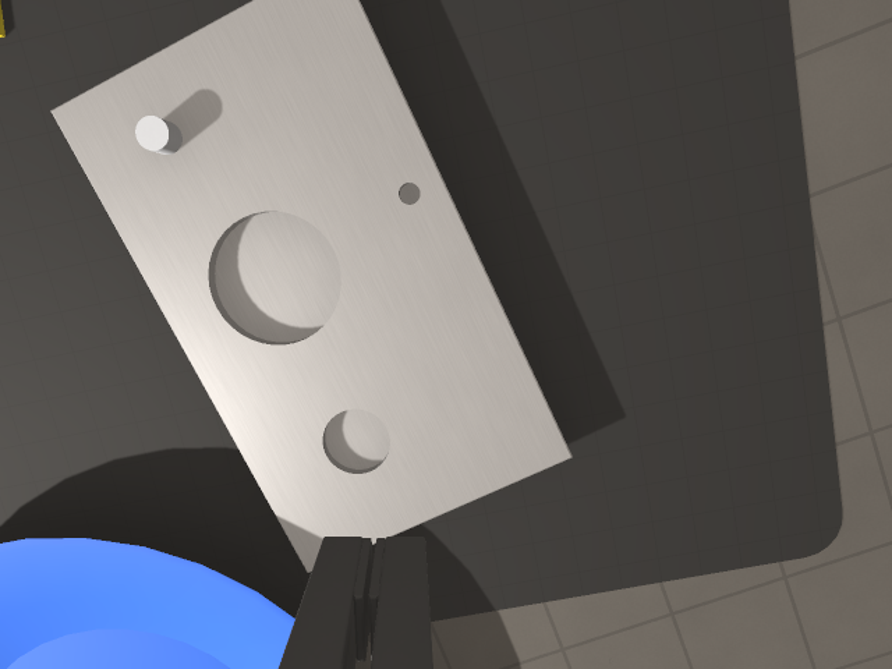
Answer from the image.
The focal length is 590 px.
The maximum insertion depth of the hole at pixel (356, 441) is 4mm.
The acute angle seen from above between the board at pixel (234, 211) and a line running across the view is 64 deg.
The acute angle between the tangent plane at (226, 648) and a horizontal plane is 20 deg.
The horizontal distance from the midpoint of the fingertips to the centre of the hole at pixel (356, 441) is 20mm.
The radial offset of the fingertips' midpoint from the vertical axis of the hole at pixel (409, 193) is 73mm.
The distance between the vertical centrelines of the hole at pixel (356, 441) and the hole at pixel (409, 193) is 83mm.
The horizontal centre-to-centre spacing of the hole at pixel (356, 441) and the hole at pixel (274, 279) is 59mm.
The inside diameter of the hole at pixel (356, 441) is 23mm.
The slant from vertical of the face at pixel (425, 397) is 90 deg.
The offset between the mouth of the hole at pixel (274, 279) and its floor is 5mm.
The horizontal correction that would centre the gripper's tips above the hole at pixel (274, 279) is 64mm.
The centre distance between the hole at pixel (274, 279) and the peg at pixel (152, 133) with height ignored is 54mm.
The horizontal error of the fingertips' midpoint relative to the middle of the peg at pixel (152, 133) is 117mm.
